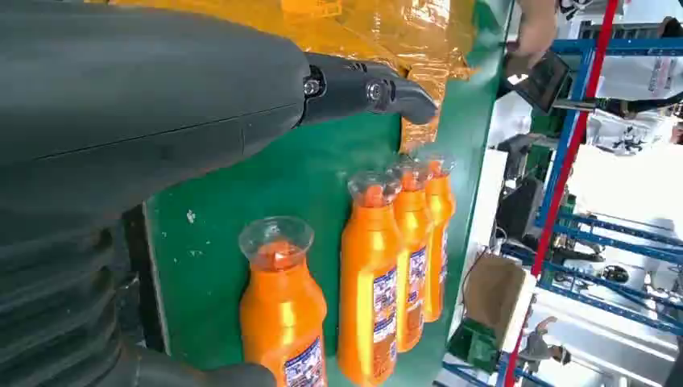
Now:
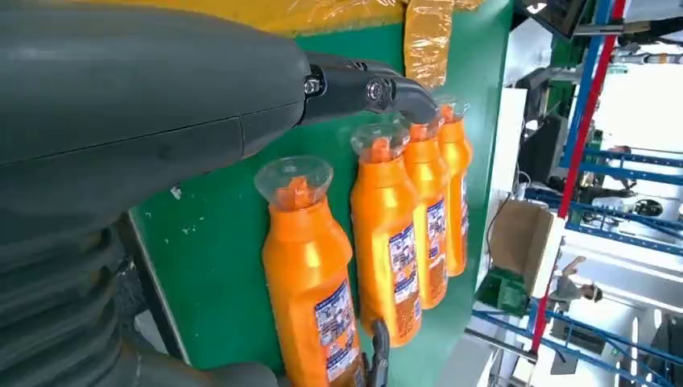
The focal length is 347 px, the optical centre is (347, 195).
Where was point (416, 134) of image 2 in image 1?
[406, 184]
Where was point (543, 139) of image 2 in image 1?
[520, 199]
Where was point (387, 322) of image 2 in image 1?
[364, 360]
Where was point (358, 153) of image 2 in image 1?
[353, 197]
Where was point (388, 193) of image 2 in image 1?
[377, 236]
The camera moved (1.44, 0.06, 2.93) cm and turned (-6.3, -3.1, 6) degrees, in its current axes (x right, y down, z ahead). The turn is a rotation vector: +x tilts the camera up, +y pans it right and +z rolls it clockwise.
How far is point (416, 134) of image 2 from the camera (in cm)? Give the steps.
Same point in image 1: (406, 184)
Lens distortion: small
With the camera's turn undone = (406, 184) rotated by (6.3, 3.1, -6) degrees = (423, 138)
Parallax in x = 423 - 416 = 7 px, too small to triangulate
Depth by eye ≈ 41.0 cm
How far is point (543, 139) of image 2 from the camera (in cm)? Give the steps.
Same point in image 1: (520, 199)
Lens distortion: small
With the camera's turn undone = (520, 199) rotated by (6.3, 3.1, -6) degrees = (543, 140)
Parallax in y = 140 - 139 = 1 px, too small to triangulate
Depth by eye ≈ 101.9 cm
